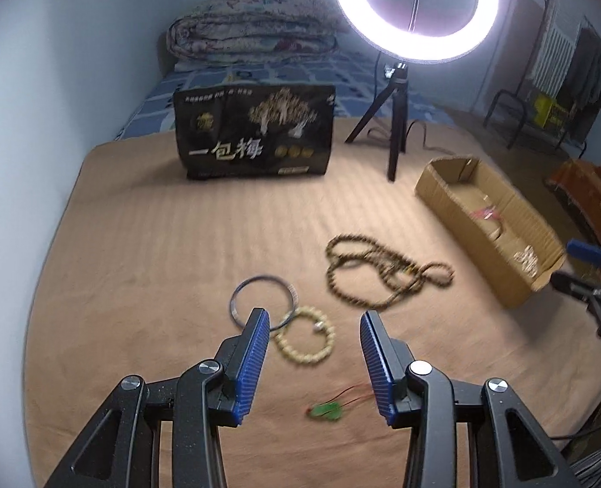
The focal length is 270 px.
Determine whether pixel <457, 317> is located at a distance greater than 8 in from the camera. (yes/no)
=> yes
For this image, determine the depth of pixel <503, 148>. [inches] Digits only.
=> 54.8
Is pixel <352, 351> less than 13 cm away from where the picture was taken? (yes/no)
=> no
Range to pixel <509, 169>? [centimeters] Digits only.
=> 121.2
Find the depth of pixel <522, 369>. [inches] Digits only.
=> 9.1
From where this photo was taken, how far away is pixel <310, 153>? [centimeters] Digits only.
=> 39.1
